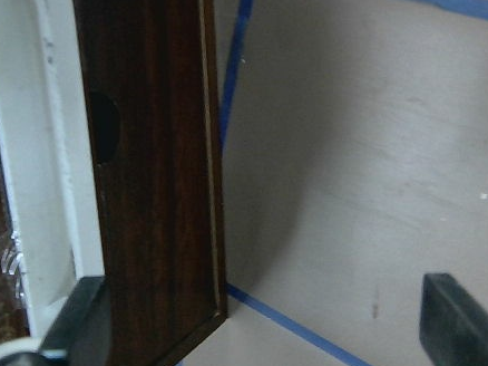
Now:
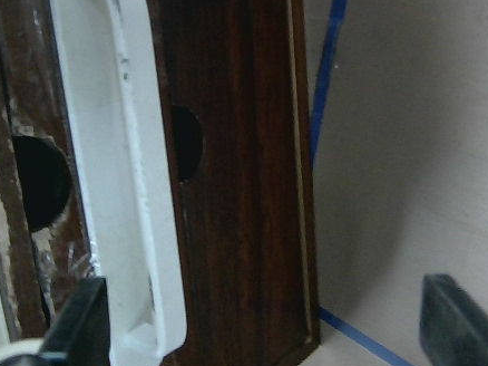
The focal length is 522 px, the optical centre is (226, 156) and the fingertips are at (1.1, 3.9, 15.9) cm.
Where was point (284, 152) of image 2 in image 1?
[196, 139]
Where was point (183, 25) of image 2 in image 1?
[100, 14]
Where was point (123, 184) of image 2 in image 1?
[45, 164]
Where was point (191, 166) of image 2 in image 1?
[109, 149]
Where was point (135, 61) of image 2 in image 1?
[59, 46]
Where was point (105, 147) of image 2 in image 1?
[28, 128]
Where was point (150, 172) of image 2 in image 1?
[73, 152]
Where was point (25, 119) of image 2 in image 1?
out of view
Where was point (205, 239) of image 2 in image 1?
[121, 218]
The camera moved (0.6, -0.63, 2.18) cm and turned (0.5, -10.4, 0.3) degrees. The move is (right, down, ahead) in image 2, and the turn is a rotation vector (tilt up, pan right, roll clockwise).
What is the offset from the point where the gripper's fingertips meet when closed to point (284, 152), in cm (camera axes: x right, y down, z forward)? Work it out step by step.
In image 1: (196, 139)
Lens distortion: small
Corrected for the turn = (196, 139) rotated by (-0.5, 10.4, -0.3) degrees = (291, 143)
Disparity in y = 143 - 152 = -9 px, too small to triangulate
Depth by eye ~ 32.1 cm
Right of the camera = (x - centre x) * depth / focal length = (284 - 226) * 32.1 / 522 = 3.6 cm
Down from the camera = (y - centre y) * depth / focal length = (152 - 156) * 32.1 / 522 = -0.2 cm
From the fingertips = (right, down, depth) - fingertips = (3.6, -0.2, 32.1) - (1.1, 3.9, 15.9) = (2.5, -4.1, 16.2) cm
Between the fingers? no
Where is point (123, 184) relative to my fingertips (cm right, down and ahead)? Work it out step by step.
In image 1: (45, 164)
Lens distortion: small
Corrected for the turn = (45, 164) rotated by (-0.5, 10.4, -0.3) degrees = (146, 169)
Disparity in x = 146 - 123 = 23 px
Pixels from centre = 146 - 226 = -80 px
Depth = (focal length * move right - pixels from centre * move ahead) / disparity = (522 * 0.6 - (-80) * 2.18) / 23 = (313.2 - (-174.4)) / 23 = 487.6 / 23 = 21.2 cm
Right of the camera = (x - centre x) * depth / focal length = (123 - 226) * 21.2 / 522 = -4.2 cm
Down from the camera = (y - centre y) * depth / focal length = (184 - 156) * 21.2 / 522 = 1.1 cm
From the fingertips = (right, down, depth) - fingertips = (-4.2, 1.1, 21.2) - (1.1, 3.9, 15.9) = (-5.3, -2.8, 5.3) cm
Between the fingers? no
